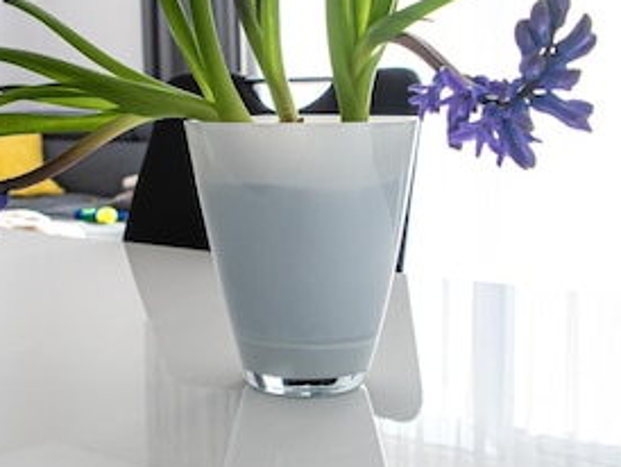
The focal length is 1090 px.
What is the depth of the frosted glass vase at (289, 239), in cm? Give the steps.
Opposite edges: (305, 117), (305, 394)
Physical span ≈ 13.8 cm
Apparent span = 394 − 117 = 277 px
Distance from the camera = focal length × physical span ÷ apparent span = 1090 × 13.8 ÷ 277 = 54.3 cm
